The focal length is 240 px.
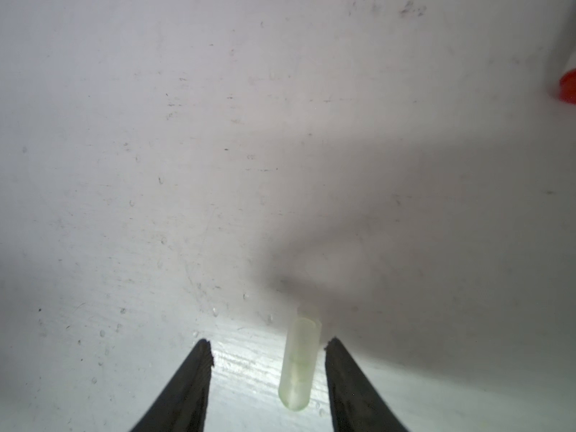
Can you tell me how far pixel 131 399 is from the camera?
0.141 m

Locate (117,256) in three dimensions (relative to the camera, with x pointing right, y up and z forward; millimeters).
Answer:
(-107, -23, 144)

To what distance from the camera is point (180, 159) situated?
0.137 metres

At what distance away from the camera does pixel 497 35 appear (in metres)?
0.112

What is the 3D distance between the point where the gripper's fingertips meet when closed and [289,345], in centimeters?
3.5

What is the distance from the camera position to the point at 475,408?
112mm

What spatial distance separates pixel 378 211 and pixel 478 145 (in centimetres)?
4.9

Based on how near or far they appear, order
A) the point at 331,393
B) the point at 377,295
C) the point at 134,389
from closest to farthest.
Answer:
the point at 331,393, the point at 377,295, the point at 134,389

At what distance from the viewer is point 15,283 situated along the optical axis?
15.8 cm

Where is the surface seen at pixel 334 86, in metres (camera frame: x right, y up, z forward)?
(0.023, 0.061, 0.123)

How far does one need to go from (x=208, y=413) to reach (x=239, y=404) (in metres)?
0.020

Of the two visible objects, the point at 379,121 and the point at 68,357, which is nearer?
the point at 379,121

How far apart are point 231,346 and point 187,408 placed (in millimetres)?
67

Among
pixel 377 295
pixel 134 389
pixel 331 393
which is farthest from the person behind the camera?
pixel 134 389

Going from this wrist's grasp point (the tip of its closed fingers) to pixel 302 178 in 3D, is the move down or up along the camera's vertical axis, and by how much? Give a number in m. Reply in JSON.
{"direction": "up", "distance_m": 0.067}

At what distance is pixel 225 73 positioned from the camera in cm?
13.3

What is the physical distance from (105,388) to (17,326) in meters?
0.083

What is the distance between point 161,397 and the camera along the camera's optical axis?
6.4 cm

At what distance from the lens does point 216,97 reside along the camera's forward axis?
134mm

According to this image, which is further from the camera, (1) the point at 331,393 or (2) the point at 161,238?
(2) the point at 161,238

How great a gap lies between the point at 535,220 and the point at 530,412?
2.90 inches

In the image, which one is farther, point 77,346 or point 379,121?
point 77,346

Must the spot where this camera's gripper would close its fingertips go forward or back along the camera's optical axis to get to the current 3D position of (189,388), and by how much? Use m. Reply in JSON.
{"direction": "back", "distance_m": 0.027}

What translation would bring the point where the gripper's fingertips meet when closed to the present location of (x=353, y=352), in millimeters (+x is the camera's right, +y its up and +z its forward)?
(40, -13, 26)

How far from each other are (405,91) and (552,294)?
0.100 meters

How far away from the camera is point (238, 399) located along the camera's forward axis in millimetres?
131

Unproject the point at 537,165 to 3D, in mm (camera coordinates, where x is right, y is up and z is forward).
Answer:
(103, 20, 109)
